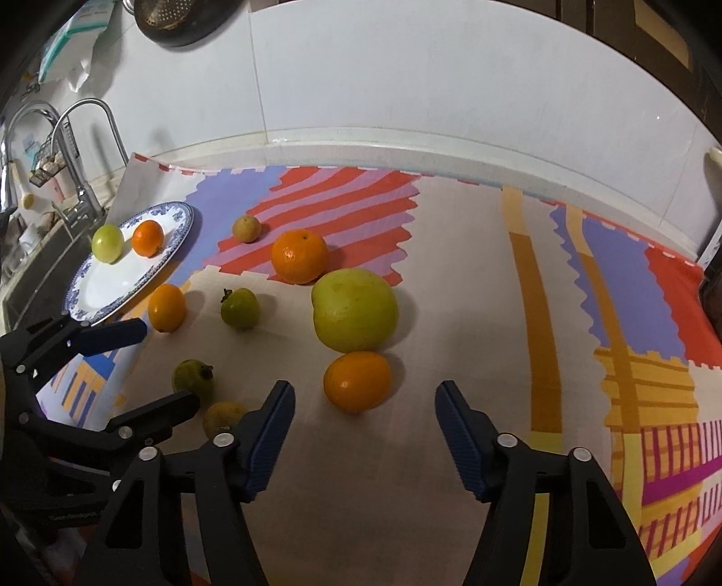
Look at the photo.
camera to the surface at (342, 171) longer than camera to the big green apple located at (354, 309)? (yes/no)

Yes.

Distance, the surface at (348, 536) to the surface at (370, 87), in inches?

15.3

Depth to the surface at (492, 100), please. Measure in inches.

8.4

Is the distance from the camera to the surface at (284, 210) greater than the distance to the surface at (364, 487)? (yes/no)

Yes.

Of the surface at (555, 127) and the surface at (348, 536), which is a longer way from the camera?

surface at (555, 127)

